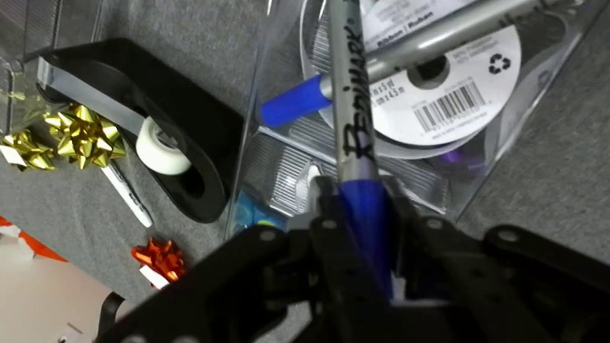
distance camera the blue marker seen at (353, 93)
(Unit: inches)
Not visible? Then just say absent.
Answer: 6.9
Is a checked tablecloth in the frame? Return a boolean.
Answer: False
Find the white ribbon spool. Give the pixel, then the depth in inches. Not visible? Then just say absent.
Answer: (448, 105), 8.6 in
What's the distance from my viewpoint to the black tape dispenser seen at (191, 111)? (Unit: inches)
Not visible? Then just say absent.
Answer: 11.9
